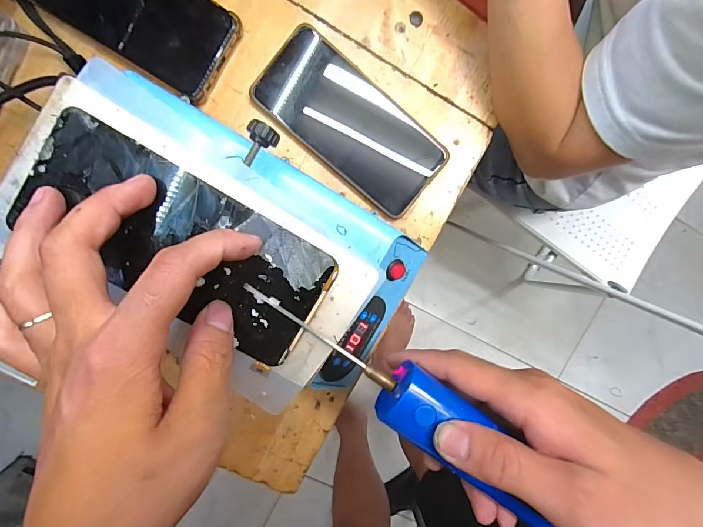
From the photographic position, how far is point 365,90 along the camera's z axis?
1.068 ft

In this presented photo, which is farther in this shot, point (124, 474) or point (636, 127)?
point (636, 127)

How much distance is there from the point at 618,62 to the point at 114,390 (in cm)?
34.5

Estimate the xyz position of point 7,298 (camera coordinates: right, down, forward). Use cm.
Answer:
(-14.9, 1.5, 16.6)

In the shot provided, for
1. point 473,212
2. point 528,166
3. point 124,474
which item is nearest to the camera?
point 124,474

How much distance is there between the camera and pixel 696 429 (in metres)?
1.16

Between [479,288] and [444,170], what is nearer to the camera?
[444,170]

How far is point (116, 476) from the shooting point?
0.14 m

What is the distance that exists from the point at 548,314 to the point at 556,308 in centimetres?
2.8

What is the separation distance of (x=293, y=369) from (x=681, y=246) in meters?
1.29

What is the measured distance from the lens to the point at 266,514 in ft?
3.58

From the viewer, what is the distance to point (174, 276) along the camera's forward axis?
16.4 centimetres

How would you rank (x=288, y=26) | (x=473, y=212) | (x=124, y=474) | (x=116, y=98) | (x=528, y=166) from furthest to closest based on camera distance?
(x=473, y=212)
(x=528, y=166)
(x=288, y=26)
(x=116, y=98)
(x=124, y=474)

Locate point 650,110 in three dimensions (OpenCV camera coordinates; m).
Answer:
(0.195, -0.100, 0.249)

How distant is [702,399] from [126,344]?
1.57 metres

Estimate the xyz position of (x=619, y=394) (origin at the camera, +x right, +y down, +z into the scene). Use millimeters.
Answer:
(800, 391, 1138)

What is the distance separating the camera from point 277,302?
0.691 ft

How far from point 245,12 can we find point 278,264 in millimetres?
235

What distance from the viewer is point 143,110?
193mm

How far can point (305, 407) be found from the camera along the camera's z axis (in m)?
0.36

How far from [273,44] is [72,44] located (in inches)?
6.12

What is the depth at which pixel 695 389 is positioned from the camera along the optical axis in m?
1.16

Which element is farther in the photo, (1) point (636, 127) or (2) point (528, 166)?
(2) point (528, 166)
